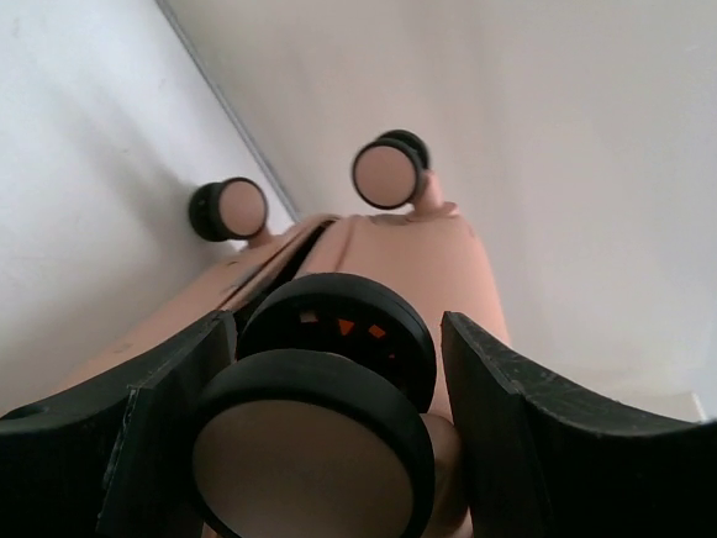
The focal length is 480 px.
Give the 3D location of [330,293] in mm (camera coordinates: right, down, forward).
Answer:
(-7, 6, 121)

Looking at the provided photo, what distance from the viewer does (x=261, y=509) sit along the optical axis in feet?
0.32

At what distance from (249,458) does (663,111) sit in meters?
0.58

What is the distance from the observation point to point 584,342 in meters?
0.84

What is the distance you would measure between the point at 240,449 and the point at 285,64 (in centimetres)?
49.5

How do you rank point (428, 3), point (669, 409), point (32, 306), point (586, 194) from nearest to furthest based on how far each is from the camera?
point (32, 306) < point (428, 3) < point (586, 194) < point (669, 409)

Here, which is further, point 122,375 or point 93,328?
point 93,328

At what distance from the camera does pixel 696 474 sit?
4.2cm

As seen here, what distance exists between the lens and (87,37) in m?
0.35

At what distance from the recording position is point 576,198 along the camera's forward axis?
60.8cm

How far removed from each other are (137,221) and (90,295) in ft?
0.25

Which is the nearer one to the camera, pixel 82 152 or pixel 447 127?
pixel 82 152

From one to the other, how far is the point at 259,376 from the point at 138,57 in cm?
40.8

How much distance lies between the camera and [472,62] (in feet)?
1.62

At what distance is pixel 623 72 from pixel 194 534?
1.797ft

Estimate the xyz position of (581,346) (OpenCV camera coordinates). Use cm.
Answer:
(39.4, 13.6, 84.8)

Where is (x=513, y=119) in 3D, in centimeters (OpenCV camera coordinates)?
(17.4, -16.7, 53.6)

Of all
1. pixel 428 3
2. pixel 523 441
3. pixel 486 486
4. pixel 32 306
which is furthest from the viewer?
pixel 428 3

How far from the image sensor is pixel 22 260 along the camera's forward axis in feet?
0.90

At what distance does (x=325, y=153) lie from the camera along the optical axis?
1.964 ft

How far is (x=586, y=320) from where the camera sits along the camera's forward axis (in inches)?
31.22

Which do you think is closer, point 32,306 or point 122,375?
point 122,375

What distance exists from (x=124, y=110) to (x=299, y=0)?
0.21 meters
